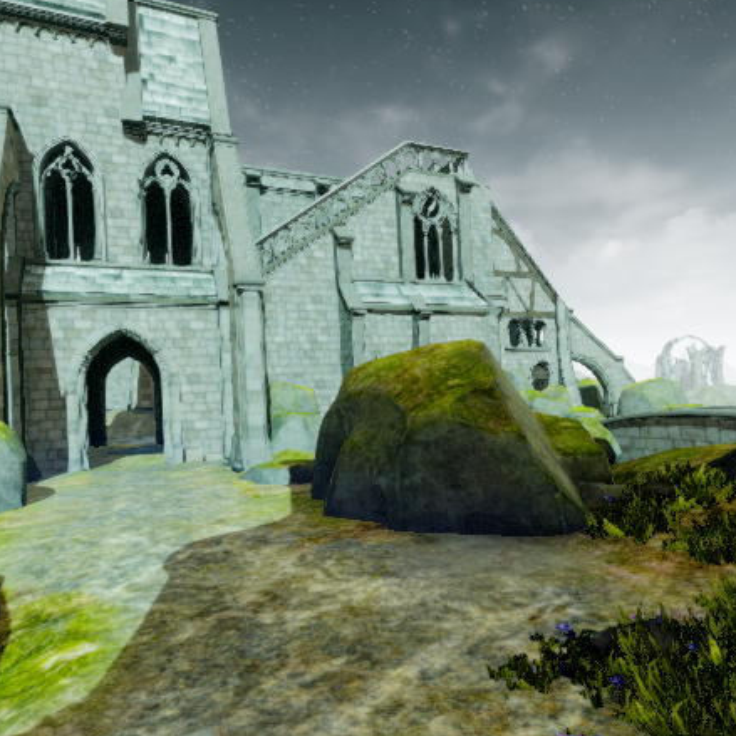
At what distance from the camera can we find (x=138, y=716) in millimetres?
3945

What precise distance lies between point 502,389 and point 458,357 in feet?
5.06

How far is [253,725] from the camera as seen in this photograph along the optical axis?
371cm

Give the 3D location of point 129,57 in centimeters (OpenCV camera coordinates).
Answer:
(-895, -1172, 2101)

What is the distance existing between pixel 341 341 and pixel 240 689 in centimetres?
1950

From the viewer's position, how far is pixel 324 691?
411 centimetres

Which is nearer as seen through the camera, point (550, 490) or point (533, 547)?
point (533, 547)

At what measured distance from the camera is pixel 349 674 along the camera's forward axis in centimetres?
436

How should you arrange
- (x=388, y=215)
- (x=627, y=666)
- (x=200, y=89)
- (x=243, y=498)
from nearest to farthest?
(x=627, y=666) < (x=243, y=498) < (x=200, y=89) < (x=388, y=215)

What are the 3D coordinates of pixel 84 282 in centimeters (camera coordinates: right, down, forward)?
(-956, -289, 1878)

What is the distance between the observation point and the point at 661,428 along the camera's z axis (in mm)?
21707

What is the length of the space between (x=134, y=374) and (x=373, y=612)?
140ft

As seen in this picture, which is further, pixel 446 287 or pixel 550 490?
pixel 446 287

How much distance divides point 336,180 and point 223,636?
24.1 m

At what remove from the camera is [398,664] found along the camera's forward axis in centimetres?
447

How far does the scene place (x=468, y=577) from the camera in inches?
252

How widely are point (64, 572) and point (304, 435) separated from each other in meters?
9.99

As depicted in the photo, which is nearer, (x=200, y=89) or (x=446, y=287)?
(x=200, y=89)

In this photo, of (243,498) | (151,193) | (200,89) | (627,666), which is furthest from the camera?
(151,193)

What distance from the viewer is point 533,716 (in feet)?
11.5

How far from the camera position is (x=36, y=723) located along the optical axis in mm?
3986

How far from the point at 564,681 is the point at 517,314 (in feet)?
94.7

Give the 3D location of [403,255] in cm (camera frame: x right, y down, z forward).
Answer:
(167, -511, 2453)
